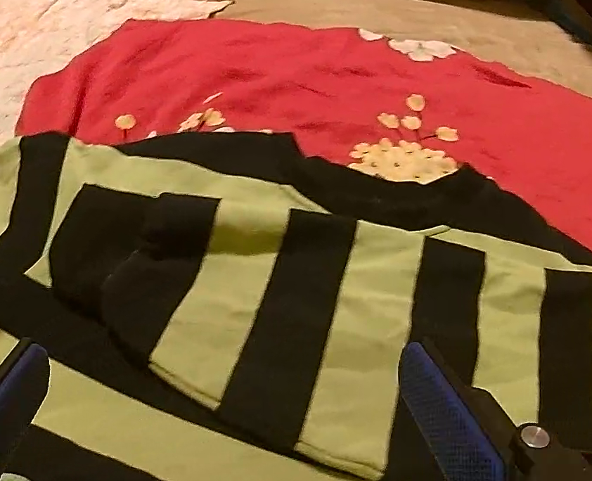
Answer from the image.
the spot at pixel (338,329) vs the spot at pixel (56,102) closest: The spot at pixel (338,329).
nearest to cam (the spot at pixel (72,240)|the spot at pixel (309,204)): The spot at pixel (72,240).
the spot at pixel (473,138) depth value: 336 mm.
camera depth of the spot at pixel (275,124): 344 mm.
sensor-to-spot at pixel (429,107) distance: 360 mm.
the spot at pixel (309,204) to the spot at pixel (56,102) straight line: 246 mm.
